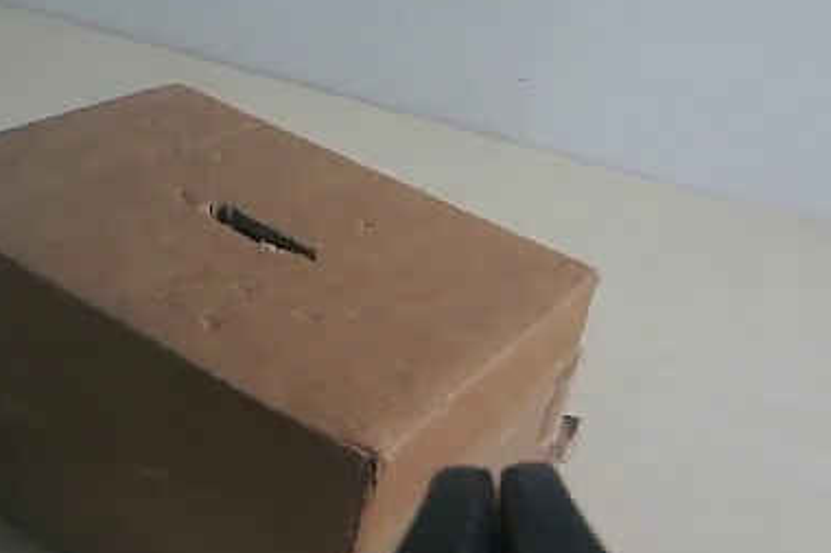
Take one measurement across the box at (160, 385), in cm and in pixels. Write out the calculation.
Physical size ≈ 16.1 cm
Edge pixels: (46, 543), (330, 152)
Apparent size = √((330 - 46)² + (543 - 152)²) = 483 px
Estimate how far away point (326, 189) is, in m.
0.374
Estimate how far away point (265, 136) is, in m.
0.405
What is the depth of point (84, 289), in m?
0.297
